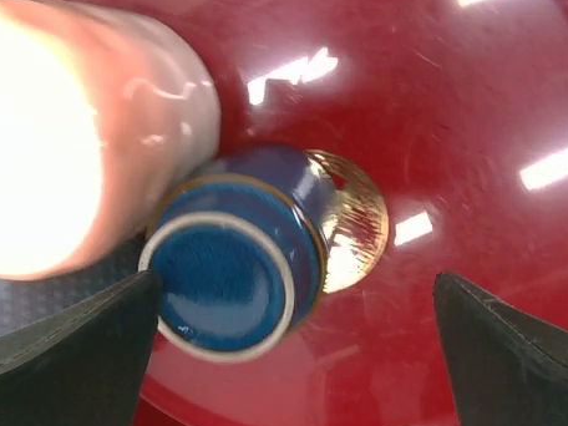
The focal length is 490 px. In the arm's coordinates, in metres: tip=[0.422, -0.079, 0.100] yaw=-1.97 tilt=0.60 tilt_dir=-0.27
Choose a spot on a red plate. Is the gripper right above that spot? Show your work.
Red plate: pixel (488, 76)
Where the gripper would land: (295, 281)
Error right in the image ≈ 0.071 m
Error up in the image ≈ 0.060 m
Image right, in the arm's axes = (cos(yaw), sin(yaw)) = (cos(-1.97), sin(-1.97)) = (-0.389, -0.921)
Image up, in the arm's axes = (-sin(yaw), cos(yaw)) = (0.921, -0.389)
Move = error right × image right + error up × image up = 0.071 × (-0.389, -0.921) + 0.060 × (0.921, -0.389) = (0.028, -0.089) m
New position = tip + move = (0.422, -0.079) + (0.028, -0.089) = (0.450, -0.168) m
Distance to move = √(0.028² + (-0.089)²) = 0.093 m
Lined up (within 0.02 m)? 0.093 ≥ 0.02, so no
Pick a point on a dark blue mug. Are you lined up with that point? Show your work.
Dark blue mug: pixel (236, 248)
Where the gripper would land: (295, 281)
Error right in the image ≈ -0.016 m
Error up in the image ≈ 0.013 m
Image right, in the arm's axes = (cos(yaw), sin(yaw)) = (cos(-1.97), sin(-1.97)) = (-0.389, -0.921)
Image up, in the arm's axes = (-sin(yaw), cos(yaw)) = (0.921, -0.389)
Move = error right × image right + error up × image up = -0.016 × (-0.389, -0.921) + 0.013 × (0.921, -0.389) = (0.018, 0.010) m
New position = tip + move = (0.422, -0.079) + (0.018, 0.010) = (0.440, -0.069) m
Distance to move = √(0.018² + 0.010²) = 0.021 m
Lined up (within 0.02 m)? 0.021 ≥ 0.02, so no
